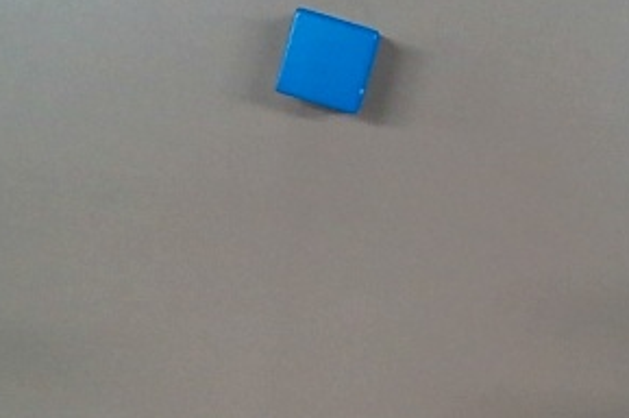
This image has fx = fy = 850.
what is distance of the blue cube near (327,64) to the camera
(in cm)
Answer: 48.6cm
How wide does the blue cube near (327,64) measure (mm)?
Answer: 49mm
